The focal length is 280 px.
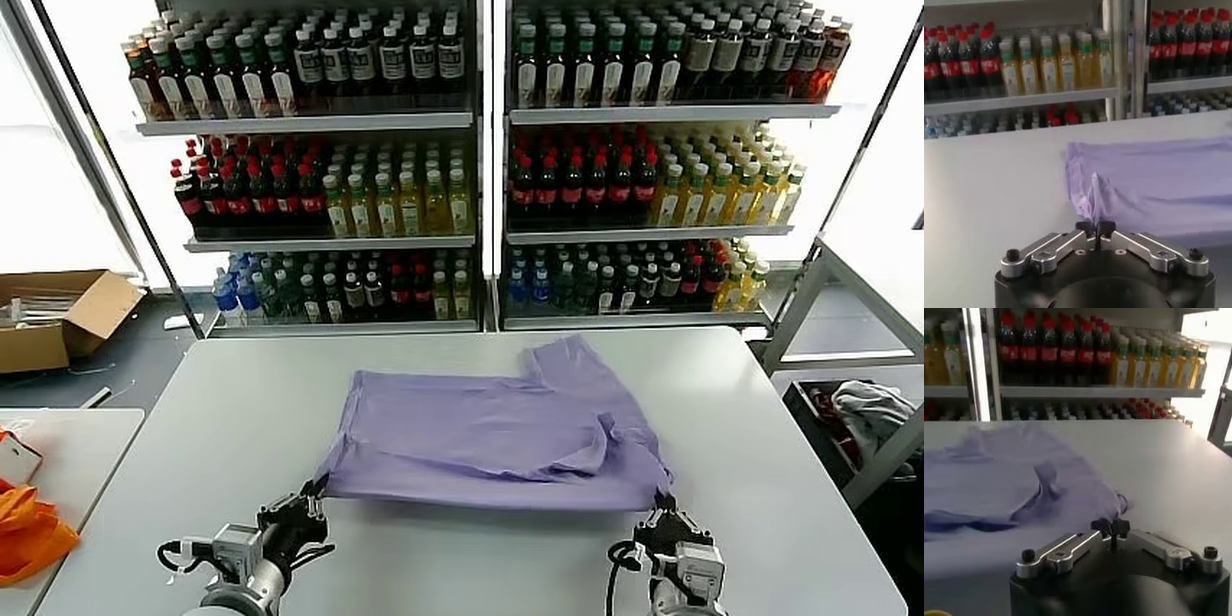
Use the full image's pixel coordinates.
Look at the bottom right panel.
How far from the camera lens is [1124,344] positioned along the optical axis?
1.06 meters

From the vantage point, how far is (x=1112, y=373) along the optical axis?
111.8cm

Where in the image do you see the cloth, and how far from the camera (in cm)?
(958, 487), 38.1 cm

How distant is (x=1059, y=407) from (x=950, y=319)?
0.52 meters

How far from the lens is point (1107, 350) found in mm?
1064

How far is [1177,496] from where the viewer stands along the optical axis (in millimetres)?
385

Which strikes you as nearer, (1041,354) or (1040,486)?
(1040,486)

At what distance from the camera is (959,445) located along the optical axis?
1.569 ft

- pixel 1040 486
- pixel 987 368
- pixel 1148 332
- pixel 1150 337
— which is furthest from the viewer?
pixel 1148 332

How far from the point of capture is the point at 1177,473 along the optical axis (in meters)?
0.44

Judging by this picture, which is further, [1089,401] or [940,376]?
[1089,401]

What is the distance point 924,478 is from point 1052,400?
1.00 metres

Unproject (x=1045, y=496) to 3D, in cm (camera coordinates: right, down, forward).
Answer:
(-3.9, 4.2, 34.7)

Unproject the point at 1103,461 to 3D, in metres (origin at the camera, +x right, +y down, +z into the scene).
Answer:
(0.044, -0.001, 0.461)

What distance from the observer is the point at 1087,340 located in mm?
1039

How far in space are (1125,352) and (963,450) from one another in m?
0.83

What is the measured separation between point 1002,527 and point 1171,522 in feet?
0.66

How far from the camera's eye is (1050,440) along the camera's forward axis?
504 mm
